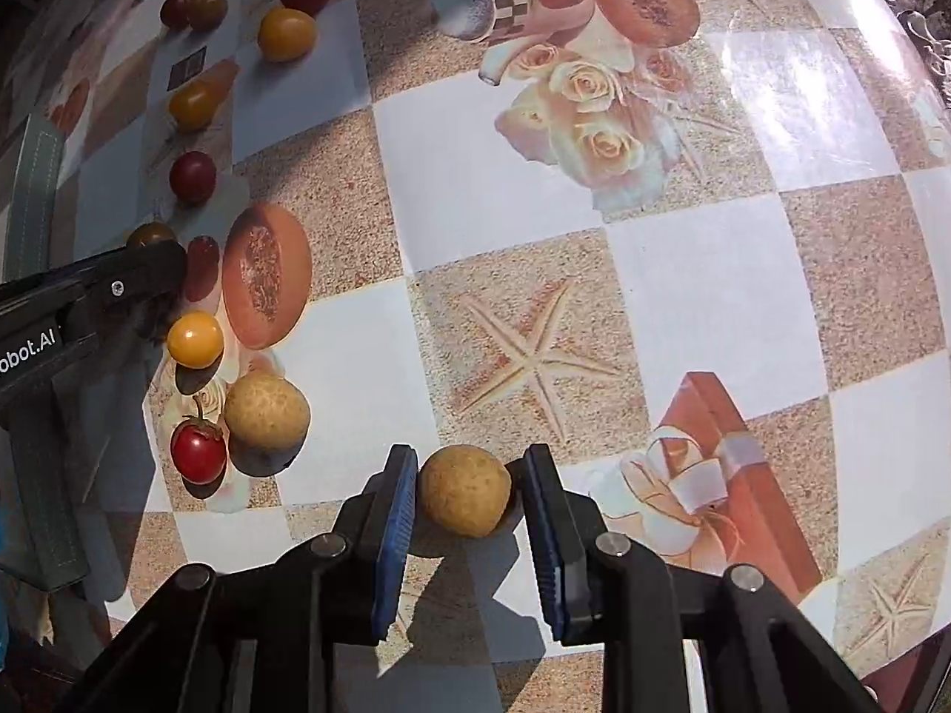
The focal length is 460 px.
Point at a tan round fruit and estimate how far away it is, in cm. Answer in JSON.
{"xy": [464, 482], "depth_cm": 11.0}
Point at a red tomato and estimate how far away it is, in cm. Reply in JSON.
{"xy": [196, 446], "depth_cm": 13.6}
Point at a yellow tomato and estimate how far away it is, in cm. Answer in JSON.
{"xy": [196, 338], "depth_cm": 14.0}
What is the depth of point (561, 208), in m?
0.131
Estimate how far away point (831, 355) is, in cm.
11.1
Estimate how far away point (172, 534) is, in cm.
15.8
